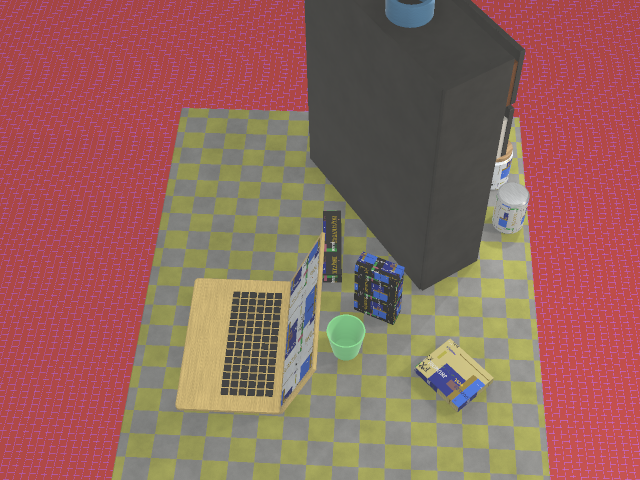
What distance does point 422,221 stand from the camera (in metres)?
2.127

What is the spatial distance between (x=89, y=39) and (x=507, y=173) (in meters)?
2.297

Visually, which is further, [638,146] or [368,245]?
[638,146]

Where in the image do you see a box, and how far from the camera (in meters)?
[378,287], 2.165 meters

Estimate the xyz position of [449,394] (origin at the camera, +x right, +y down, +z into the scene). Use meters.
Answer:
(0.272, 0.325, 2.124)

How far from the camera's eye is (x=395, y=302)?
218.2cm

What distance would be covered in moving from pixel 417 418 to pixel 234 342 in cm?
43.2

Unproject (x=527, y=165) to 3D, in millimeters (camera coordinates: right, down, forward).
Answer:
(760, -273, 3702)

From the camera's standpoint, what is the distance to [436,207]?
6.805 ft

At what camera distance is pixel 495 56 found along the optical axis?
1852mm

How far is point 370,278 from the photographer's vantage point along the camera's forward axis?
2153 mm

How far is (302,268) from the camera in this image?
7.347 feet

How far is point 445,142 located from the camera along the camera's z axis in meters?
1.918

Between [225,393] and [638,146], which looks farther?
[638,146]

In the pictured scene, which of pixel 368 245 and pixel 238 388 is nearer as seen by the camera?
pixel 238 388

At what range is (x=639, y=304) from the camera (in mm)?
3334

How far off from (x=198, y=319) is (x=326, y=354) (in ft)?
0.978

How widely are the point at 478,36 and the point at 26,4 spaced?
2918 millimetres
